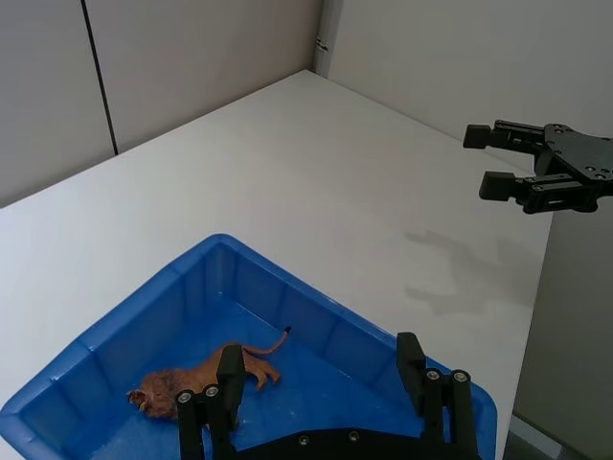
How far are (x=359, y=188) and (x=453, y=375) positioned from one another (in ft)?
1.195

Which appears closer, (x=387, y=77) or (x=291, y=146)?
(x=291, y=146)

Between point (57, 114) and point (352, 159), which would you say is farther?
point (352, 159)

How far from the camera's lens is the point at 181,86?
0.508 meters

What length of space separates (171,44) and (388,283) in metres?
0.383

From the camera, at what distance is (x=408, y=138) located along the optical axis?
24.55 inches

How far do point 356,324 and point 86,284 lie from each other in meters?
0.240

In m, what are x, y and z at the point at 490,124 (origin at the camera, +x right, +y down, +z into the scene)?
(0.299, -0.164, 0.614)

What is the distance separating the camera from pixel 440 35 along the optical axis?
0.587m

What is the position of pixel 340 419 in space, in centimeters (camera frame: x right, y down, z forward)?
(2.5, 14.8, 28.6)

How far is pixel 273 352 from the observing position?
0.311m

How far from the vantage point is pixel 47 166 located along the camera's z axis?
40.1 cm

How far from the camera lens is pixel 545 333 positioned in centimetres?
73.1

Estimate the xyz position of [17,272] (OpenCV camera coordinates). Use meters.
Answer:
(-0.254, 0.042, 0.326)

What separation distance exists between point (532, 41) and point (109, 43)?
21.49 inches

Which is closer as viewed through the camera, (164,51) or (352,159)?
(164,51)

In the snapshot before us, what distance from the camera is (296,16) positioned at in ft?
2.110

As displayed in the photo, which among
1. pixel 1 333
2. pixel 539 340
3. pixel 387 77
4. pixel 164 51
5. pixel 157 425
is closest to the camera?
pixel 157 425

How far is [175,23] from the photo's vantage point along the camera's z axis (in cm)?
44.8

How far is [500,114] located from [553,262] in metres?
0.271

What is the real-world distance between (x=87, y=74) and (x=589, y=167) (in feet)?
1.501

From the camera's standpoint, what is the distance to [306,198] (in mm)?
469

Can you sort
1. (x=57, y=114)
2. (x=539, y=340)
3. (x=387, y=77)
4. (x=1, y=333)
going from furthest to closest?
(x=539, y=340)
(x=387, y=77)
(x=57, y=114)
(x=1, y=333)
